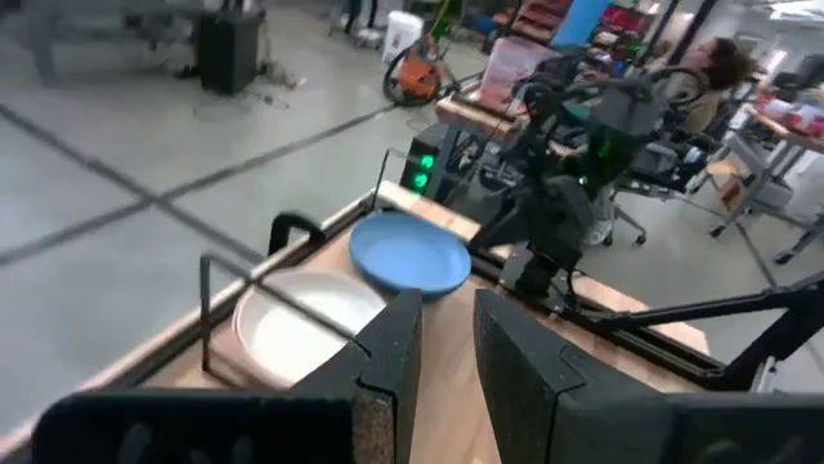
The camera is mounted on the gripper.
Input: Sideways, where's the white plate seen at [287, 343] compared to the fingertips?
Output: Approximately 16.7 cm to the left.
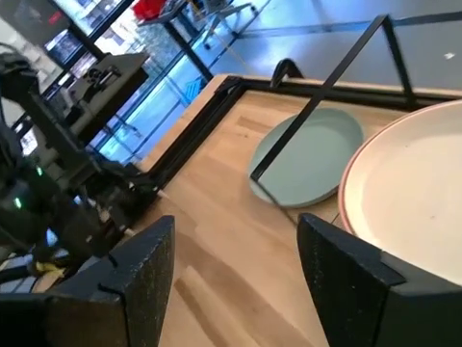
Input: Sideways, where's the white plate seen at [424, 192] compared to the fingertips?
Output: Approximately 20.7 cm to the right.
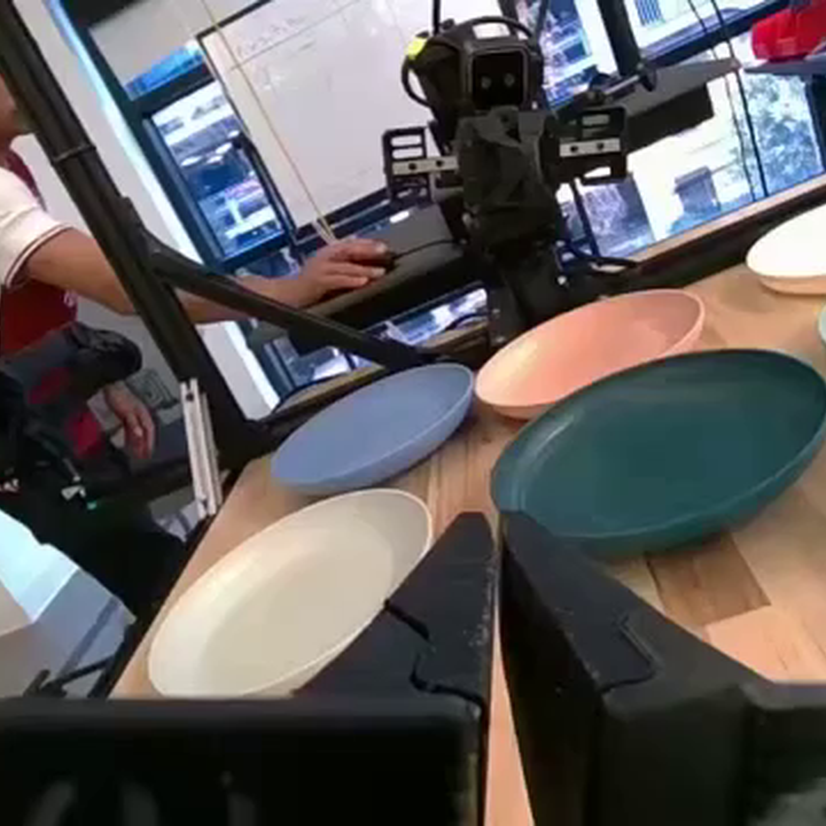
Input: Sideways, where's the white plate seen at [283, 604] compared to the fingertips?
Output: Approximately 10.7 cm to the left.
